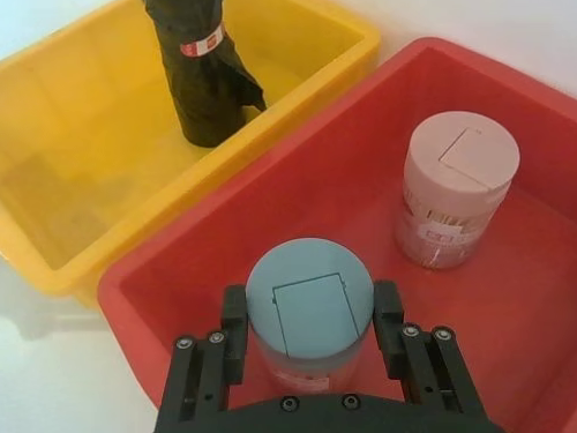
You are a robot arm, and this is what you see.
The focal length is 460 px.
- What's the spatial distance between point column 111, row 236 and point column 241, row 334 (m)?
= 0.091
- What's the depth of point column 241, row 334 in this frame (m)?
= 0.155
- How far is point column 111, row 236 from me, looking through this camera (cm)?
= 21.0
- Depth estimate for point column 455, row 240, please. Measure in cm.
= 23.0
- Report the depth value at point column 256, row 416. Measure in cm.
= 11.1
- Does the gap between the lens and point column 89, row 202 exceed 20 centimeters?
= Yes
